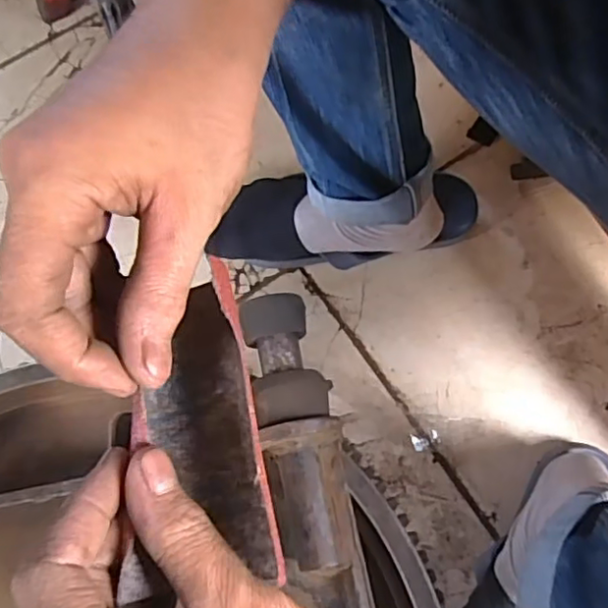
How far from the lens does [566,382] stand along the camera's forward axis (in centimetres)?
63.0

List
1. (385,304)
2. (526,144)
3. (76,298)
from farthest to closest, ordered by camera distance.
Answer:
(385,304) → (526,144) → (76,298)

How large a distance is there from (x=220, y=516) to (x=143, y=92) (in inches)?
5.24

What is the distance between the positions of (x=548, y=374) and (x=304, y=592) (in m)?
0.454

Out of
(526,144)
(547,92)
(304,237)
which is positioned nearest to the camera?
(547,92)

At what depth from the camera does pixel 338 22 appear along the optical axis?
0.364 metres

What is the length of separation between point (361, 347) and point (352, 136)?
0.804ft

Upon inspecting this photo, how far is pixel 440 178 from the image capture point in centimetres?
64.0

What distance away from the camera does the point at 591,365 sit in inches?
25.02

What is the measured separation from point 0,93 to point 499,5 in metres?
0.597

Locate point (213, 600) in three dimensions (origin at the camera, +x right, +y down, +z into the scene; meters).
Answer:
(-0.025, 0.080, 0.169)

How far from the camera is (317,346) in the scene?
0.639 m

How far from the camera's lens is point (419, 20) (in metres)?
0.349

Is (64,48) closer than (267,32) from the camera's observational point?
No

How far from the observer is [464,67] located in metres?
0.373

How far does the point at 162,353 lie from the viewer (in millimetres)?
189

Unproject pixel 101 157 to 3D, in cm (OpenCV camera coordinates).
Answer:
(-5.6, -4.1, 16.9)

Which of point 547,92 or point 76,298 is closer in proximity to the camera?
point 76,298

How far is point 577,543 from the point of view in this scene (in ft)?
1.453

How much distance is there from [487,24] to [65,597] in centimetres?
32.7

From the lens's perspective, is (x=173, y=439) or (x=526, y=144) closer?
(x=173, y=439)

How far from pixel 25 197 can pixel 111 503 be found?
0.305 feet

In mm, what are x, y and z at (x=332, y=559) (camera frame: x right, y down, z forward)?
(11, 99, 242)
